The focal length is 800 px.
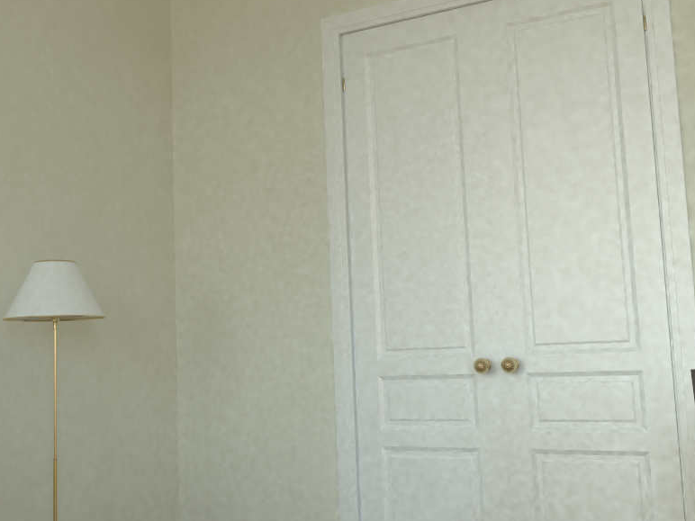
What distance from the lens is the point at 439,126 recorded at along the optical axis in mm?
3734

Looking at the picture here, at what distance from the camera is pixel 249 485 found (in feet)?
13.2

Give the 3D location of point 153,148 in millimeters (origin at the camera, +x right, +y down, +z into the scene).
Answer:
(-1036, -601, 4265)

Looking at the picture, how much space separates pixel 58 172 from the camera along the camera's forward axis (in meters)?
3.65

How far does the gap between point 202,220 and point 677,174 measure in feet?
7.78

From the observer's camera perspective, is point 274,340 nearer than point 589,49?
No

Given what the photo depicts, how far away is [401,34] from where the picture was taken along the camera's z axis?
3.86 metres

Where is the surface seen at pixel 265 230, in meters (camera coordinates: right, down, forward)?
(-0.42, -0.15, 4.10)

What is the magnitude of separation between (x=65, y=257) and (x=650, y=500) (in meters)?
2.72

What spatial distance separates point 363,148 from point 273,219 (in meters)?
0.60

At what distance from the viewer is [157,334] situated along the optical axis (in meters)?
4.17

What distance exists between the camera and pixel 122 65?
410cm

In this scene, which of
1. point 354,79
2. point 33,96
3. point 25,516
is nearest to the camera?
point 25,516

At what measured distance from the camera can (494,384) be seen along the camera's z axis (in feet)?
11.5

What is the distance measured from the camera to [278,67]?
414cm

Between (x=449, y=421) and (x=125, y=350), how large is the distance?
1.62 m

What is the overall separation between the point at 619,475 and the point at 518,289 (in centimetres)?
87

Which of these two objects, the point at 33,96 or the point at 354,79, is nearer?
the point at 33,96

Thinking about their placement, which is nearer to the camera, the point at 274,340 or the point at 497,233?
the point at 497,233

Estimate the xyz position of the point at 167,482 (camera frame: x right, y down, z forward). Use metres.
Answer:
(-0.93, 1.15, 4.14)

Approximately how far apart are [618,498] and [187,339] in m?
2.27

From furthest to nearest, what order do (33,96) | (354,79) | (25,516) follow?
(354,79), (33,96), (25,516)

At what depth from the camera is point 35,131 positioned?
11.6 feet
